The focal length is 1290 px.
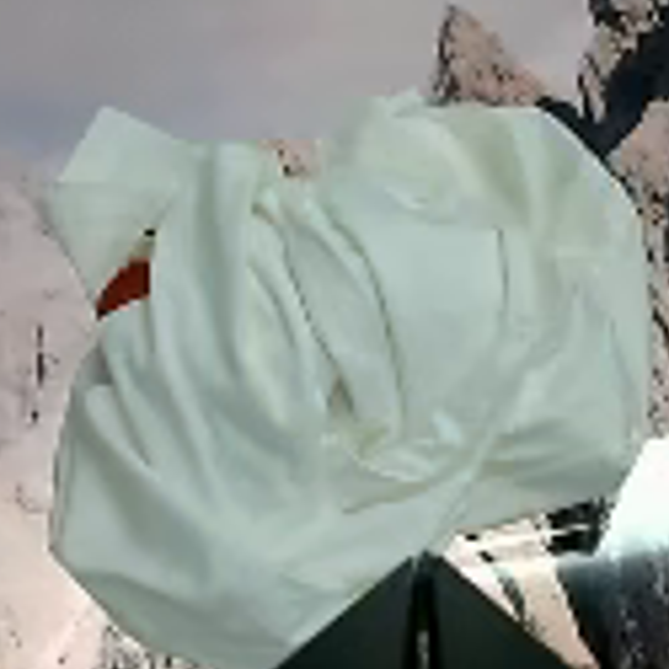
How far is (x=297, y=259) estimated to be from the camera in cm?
63.1

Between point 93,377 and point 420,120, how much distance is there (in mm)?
237

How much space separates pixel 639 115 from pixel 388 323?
0.783 feet

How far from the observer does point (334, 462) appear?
0.612 metres

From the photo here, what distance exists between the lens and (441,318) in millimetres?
616

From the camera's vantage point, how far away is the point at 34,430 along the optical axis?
68.0 cm

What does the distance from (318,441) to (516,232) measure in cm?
15.2

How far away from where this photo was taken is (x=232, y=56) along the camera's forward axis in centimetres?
78.6

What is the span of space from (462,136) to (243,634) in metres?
0.309

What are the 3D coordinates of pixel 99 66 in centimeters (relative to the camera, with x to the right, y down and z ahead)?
(-14.1, -16.0, 78.9)

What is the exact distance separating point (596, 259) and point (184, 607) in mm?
279

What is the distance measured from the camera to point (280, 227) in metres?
0.648

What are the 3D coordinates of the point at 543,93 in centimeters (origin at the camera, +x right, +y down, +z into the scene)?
(12.3, -14.1, 76.1)

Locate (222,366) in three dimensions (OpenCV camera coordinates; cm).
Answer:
(-5.3, 1.5, 61.4)

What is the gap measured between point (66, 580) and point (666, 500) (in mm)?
302

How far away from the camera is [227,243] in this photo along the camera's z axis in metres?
0.639

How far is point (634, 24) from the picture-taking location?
2.565 ft

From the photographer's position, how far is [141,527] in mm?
608
